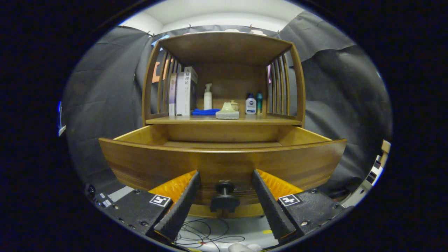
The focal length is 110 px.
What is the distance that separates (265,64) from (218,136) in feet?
1.87

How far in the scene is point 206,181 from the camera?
0.14 meters

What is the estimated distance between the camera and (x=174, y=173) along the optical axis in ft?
0.45

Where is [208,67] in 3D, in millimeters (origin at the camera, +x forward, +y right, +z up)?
(592, -115, 421)

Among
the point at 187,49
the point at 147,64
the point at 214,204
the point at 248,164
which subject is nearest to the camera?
the point at 214,204

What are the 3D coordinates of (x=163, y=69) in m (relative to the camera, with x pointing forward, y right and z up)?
(0.361, -0.272, 0.286)

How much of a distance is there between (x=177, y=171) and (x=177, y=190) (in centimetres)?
5.2

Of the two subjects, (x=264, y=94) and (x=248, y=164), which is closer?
(x=248, y=164)

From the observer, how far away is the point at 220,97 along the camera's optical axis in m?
0.64

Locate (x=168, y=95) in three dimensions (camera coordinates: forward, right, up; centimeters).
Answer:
(46.0, -27.7, 17.7)

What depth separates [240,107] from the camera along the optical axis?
25.86 inches

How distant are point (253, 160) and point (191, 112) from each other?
454 mm

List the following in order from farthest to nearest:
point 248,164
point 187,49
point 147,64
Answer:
point 187,49
point 147,64
point 248,164

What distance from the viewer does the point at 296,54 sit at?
0.27 metres

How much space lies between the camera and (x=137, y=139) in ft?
0.75

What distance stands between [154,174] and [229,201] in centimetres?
12.4

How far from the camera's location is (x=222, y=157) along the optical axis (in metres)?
0.14

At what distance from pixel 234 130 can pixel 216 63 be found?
0.50m

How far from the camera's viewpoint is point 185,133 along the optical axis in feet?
1.42

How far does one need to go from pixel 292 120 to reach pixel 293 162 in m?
0.28

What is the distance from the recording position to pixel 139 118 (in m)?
0.87

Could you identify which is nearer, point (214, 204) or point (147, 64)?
point (214, 204)

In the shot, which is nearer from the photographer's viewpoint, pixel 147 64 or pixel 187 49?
pixel 147 64
